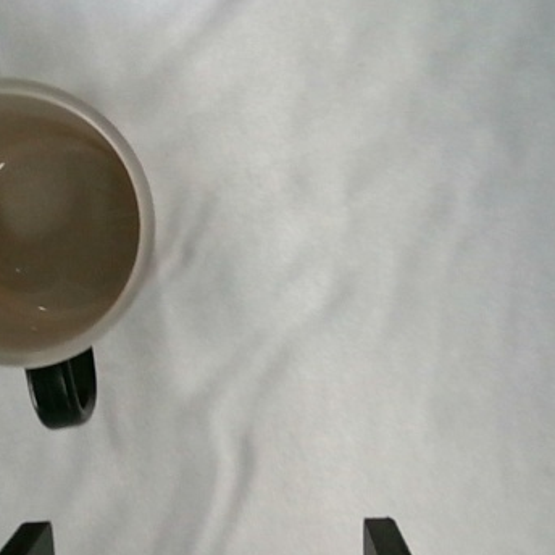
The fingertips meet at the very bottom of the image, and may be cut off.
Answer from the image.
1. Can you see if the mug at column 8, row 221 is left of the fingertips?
Yes.
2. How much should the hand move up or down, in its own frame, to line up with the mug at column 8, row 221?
Up: 8.5 cm.
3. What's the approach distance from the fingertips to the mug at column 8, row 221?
12.8 cm.
